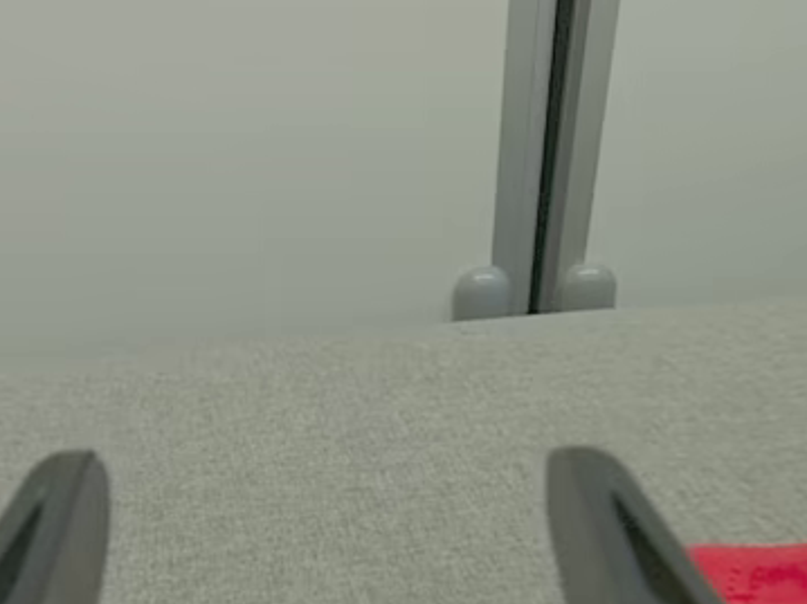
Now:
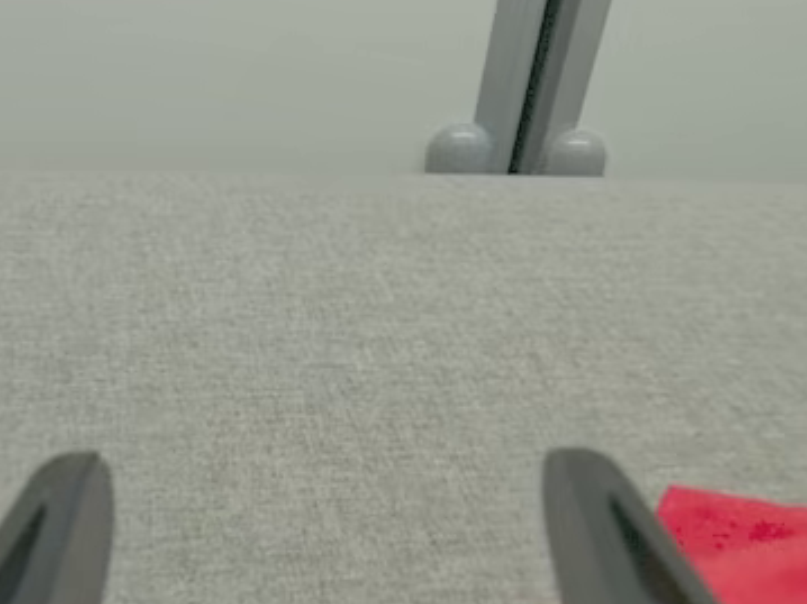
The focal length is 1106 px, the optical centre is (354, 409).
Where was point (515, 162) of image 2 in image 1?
[533, 296]
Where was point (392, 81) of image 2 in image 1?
[414, 239]
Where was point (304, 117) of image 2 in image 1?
[340, 278]
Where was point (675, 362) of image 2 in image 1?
[633, 460]
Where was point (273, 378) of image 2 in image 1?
[315, 502]
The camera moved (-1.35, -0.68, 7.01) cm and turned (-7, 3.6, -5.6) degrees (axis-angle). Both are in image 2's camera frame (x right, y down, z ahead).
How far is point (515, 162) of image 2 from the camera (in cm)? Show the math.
In image 1: (533, 296)
Lens distortion: small
Without the rotation = (533, 296) rotated by (7, -3.6, 5.6) degrees = (482, 174)
Shift in x = 482 - 515 = -33 px
Pixels from centre = 482 - 354 = 128 px
Depth = (focal length × move right - pixels from centre × move ahead) / shift = (1106 × (-1.35) - 128 × 7.01) / (-33) = (-1493.1 - 897.28) / (-33) = -2390.38 / (-33) = 72.4 cm
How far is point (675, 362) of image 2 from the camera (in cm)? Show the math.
In image 1: (633, 460)
Lens distortion: small
Without the rotation = (633, 460) rotated by (7, -3.6, 5.6) degrees = (561, 348)
Shift in x = 561 - 675 = -114 px
Pixels from centre = 561 - 354 = 207 px
Depth = (focal length × move right - pixels from centre × move ahead) / shift = (1106 × (-1.35) - 207 × 7.01) / (-114) = (-1493.1 - 1451.07) / (-114) = -2944.17 / (-114) = 25.8 cm
